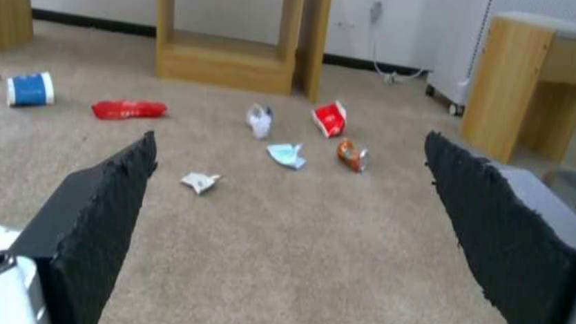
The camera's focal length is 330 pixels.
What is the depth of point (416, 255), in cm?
75.7
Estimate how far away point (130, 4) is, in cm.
181.6
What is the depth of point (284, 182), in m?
0.901
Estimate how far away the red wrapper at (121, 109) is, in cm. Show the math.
True span ≈ 21.6 cm
Opposite edges: (93, 111), (166, 108)
Span in pixels = √((166 - 93)² + (111 - 108)²) = 73 px
Depth = focal length × true span / span in pixels = 330 × 21.6 / 73 = 97.6 cm
